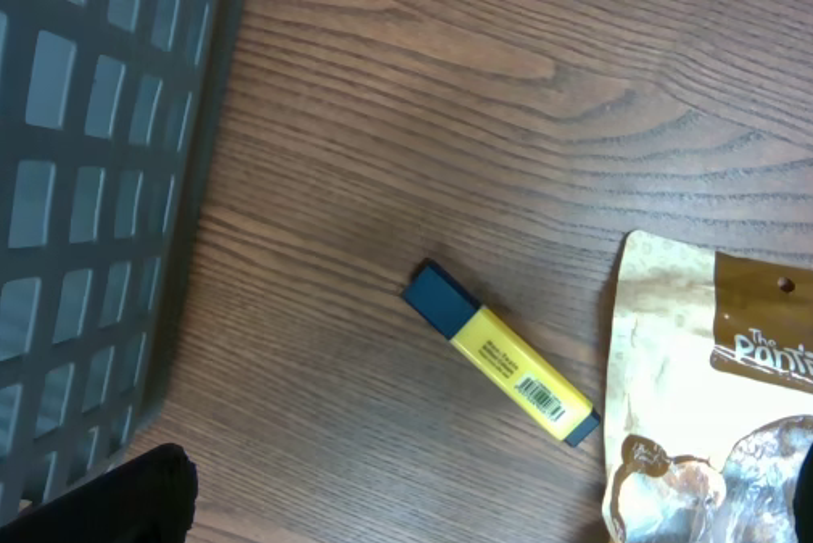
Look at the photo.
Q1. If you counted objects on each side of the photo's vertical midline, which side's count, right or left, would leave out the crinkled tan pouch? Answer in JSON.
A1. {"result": "left"}

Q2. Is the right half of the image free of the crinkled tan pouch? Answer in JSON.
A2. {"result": "no"}

